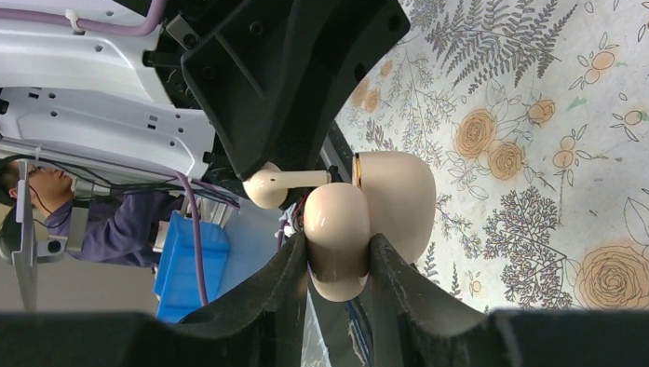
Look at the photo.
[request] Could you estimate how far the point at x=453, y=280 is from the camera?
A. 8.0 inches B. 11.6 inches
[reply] B.
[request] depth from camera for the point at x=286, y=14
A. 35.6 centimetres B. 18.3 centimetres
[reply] B.
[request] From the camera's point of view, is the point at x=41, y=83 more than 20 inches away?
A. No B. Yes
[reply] A.
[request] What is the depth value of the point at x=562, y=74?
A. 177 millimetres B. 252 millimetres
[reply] B.
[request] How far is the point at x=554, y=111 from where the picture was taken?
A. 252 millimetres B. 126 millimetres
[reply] A.
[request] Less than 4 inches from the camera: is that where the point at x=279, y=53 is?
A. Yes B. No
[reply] B.
